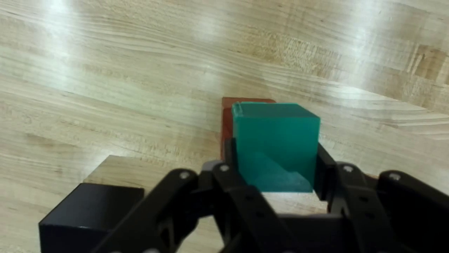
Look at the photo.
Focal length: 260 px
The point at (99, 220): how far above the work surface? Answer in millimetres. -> approx. 58 mm
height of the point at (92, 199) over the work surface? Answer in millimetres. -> approx. 29 mm
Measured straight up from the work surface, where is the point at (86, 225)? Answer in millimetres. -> approx. 66 mm
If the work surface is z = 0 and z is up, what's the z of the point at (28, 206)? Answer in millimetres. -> approx. 0 mm
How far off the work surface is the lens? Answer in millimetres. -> approx. 246 mm
